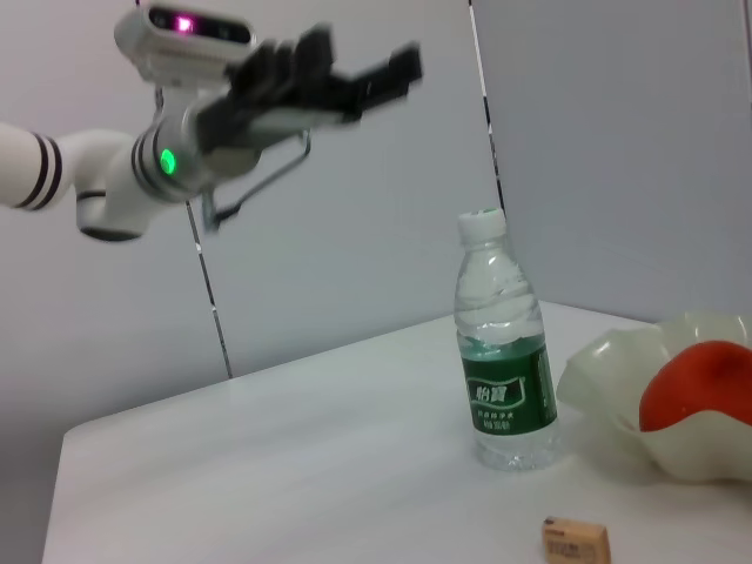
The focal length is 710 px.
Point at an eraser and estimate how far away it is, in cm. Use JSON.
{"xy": [575, 541], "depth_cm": 36.9}
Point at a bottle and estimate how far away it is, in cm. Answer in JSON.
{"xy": [509, 351], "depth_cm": 47.5}
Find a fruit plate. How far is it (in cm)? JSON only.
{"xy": [598, 375], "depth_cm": 53.6}
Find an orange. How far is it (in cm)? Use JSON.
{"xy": [698, 394], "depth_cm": 43.3}
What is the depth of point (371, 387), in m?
0.733
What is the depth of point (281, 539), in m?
0.465
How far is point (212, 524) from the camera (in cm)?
50.7
